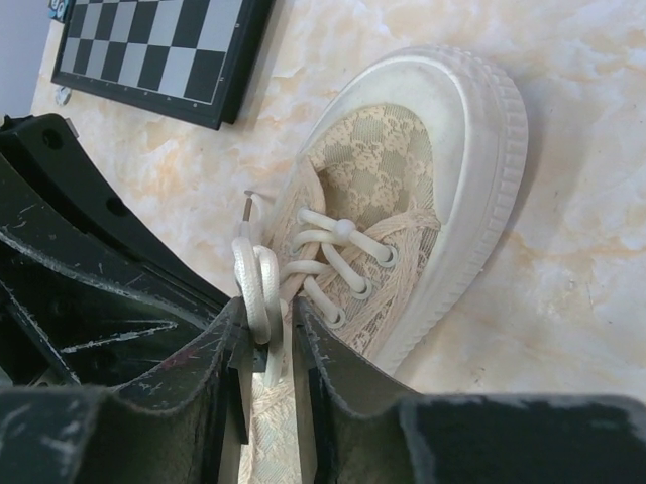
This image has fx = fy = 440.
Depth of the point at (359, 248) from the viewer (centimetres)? The depth is 17.7 cm.
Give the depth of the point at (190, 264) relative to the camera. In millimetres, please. About 322 mm from the camera.
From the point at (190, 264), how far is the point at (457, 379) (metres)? I'd say 0.206 m.
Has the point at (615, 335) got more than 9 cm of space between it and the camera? Yes
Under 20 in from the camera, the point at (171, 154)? Yes
